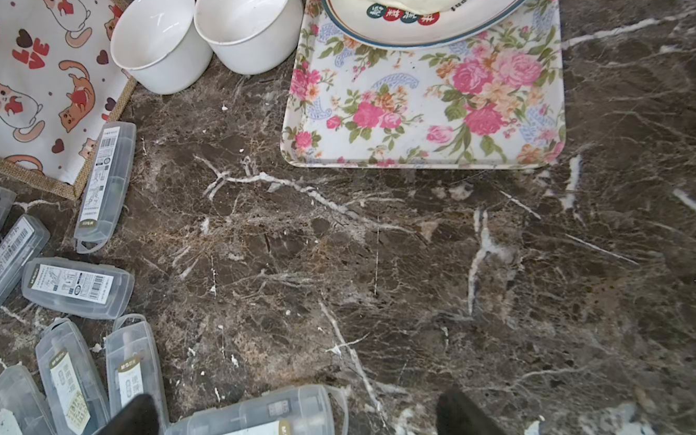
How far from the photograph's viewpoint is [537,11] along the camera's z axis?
0.311 meters

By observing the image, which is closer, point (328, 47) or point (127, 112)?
point (328, 47)

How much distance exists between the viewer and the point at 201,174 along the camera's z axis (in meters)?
0.337

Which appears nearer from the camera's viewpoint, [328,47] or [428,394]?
[428,394]

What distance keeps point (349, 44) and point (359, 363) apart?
0.871ft

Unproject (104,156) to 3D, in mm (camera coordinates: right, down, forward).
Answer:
(-267, -63, 349)

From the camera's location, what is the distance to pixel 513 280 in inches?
10.09

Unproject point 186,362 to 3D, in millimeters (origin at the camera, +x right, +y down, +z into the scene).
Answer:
(-138, 114, 283)

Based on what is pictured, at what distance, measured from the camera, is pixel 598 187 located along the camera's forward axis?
0.867 ft

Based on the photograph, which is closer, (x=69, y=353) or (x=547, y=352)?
(x=547, y=352)

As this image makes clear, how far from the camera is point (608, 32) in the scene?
0.296 m

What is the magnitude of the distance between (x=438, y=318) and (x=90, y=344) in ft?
1.036

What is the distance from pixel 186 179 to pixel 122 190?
0.075 m

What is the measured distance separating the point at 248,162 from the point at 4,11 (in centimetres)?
24.5

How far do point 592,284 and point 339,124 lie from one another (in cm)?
20.9

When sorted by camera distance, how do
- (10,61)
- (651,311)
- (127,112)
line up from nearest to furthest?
(651,311)
(10,61)
(127,112)

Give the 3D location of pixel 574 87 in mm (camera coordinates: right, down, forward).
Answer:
(165, -90, 288)

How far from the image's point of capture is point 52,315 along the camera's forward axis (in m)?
0.325

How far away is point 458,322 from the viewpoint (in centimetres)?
25.4

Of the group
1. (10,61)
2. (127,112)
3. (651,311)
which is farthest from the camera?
(127,112)

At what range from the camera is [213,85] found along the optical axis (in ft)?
1.212

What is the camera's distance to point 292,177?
31.3 cm

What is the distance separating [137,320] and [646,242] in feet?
1.279
